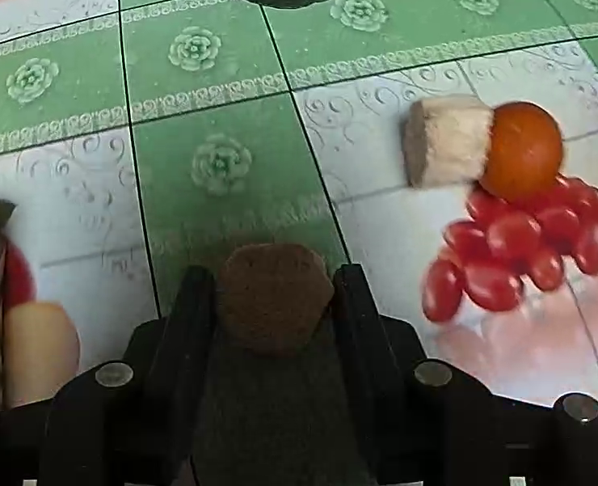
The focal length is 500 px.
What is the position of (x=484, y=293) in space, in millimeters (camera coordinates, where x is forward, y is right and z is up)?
(148, 57, -17)

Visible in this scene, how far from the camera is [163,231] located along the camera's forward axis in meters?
0.15

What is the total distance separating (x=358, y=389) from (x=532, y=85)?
0.15 m

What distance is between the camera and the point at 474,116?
13.6 cm

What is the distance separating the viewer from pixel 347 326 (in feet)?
0.34

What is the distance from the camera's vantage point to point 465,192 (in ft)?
0.52

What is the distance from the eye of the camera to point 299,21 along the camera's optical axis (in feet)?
0.60

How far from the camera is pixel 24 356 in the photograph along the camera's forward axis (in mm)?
134

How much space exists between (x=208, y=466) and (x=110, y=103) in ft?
0.42

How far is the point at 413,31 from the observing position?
0.18m

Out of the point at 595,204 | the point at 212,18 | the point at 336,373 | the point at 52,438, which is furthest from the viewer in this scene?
the point at 212,18

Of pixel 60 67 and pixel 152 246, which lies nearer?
pixel 152 246

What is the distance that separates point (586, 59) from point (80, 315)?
0.22m

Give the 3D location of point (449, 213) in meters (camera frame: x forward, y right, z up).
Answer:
(0.157, 0.049, 0.008)

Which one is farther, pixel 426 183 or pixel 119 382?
pixel 426 183

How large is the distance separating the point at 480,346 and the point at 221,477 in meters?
0.08

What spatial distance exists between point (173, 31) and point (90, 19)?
40 mm

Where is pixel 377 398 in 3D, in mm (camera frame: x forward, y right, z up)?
(82, 13, -27)

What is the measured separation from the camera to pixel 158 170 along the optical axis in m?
0.16

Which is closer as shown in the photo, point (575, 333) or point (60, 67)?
point (575, 333)

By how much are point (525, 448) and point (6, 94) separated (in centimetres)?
20.2

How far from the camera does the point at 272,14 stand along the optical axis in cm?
18.4

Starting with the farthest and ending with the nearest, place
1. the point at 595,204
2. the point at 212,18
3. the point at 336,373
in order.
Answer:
the point at 212,18 → the point at 595,204 → the point at 336,373
